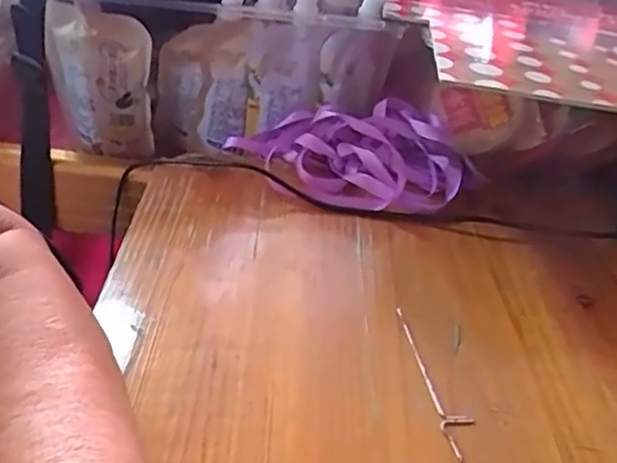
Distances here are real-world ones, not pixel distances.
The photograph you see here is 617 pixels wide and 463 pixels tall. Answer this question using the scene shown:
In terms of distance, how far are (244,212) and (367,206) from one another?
0.084 metres

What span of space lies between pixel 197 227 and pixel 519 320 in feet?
0.651

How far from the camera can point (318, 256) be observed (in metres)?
0.380

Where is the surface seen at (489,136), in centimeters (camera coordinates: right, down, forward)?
(14.4, -7.5, 50.9)

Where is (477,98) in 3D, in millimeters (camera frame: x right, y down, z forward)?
(135, -106, 512)

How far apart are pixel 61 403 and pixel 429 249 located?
26.7cm

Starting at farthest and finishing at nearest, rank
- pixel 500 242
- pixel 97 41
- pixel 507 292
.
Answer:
pixel 97 41 → pixel 500 242 → pixel 507 292

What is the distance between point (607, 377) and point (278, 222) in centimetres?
20.6

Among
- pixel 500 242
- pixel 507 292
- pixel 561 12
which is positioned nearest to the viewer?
pixel 507 292

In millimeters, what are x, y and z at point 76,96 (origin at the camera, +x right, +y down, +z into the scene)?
(-186, -108, 511)

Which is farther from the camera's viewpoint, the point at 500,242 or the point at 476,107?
the point at 476,107

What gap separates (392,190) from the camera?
43.1 centimetres

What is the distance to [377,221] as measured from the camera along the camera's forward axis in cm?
42.3

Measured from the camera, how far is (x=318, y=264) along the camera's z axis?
1.227 feet

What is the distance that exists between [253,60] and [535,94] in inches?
8.67

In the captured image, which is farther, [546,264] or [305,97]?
[305,97]

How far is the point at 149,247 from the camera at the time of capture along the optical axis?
0.385 metres

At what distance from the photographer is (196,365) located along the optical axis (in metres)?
0.300

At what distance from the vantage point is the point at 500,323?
0.354m

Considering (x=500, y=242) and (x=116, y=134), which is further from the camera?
(x=116, y=134)

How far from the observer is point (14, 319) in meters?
0.218

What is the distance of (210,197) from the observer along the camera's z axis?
0.429 metres

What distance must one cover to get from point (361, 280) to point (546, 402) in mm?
115
